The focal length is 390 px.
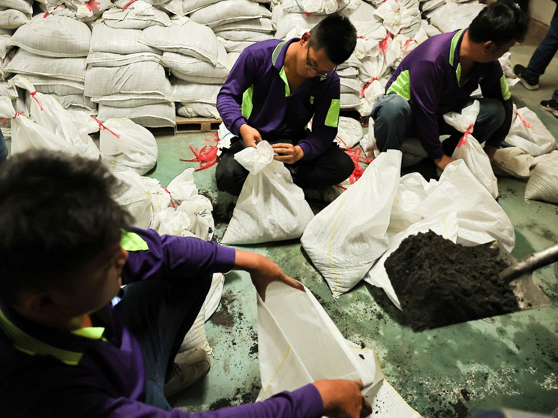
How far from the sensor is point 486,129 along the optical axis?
2.29 m

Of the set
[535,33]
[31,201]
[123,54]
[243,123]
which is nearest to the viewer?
[31,201]

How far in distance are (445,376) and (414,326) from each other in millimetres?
264

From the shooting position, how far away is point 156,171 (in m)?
2.23

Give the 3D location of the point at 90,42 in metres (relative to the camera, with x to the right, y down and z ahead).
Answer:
(-1.14, -1.01, 2.30)

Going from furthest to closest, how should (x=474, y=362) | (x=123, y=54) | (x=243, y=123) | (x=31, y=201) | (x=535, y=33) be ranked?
(x=535, y=33) → (x=123, y=54) → (x=243, y=123) → (x=474, y=362) → (x=31, y=201)

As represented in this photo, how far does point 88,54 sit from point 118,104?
0.34m

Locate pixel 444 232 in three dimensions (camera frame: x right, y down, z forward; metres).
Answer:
(0.69, 0.10, 1.63)

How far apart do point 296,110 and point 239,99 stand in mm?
293

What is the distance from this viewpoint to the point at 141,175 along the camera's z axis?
2.18m

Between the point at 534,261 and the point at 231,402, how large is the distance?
1072 millimetres

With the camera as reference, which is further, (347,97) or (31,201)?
(347,97)

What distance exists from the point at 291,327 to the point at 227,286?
1.74 ft

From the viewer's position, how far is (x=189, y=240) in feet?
3.38

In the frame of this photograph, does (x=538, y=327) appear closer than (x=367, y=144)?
Yes

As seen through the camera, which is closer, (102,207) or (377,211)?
(102,207)

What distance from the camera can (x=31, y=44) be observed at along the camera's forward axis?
2261 mm

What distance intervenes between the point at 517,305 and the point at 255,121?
4.45ft

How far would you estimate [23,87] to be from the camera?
6.81 ft

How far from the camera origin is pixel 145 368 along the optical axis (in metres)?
0.96

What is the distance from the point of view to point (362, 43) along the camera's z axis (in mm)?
2663

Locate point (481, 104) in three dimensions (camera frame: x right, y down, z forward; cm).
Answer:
(117, -61, 226)

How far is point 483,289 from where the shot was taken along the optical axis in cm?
134
